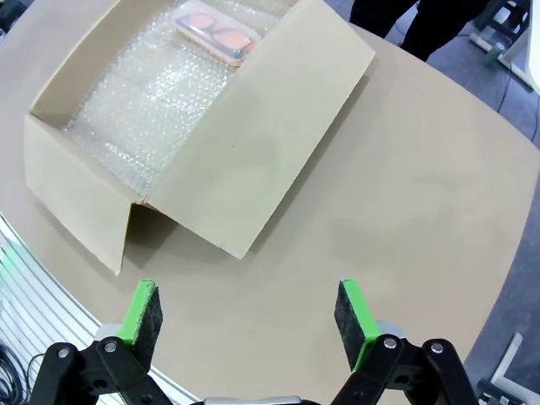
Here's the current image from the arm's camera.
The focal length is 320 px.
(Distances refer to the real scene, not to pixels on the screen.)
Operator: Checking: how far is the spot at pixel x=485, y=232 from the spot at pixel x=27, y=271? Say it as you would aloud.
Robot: eight hundred eighty-six millimetres
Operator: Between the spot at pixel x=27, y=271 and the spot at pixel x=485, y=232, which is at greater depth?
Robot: the spot at pixel x=27, y=271
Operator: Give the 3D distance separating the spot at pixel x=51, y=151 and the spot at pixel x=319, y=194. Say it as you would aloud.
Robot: three hundred fifty-three millimetres
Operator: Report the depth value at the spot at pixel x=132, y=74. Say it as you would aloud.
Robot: four hundred thirty-nine millimetres
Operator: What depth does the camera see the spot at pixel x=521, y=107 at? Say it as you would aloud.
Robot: one thousand three hundred nineteen millimetres
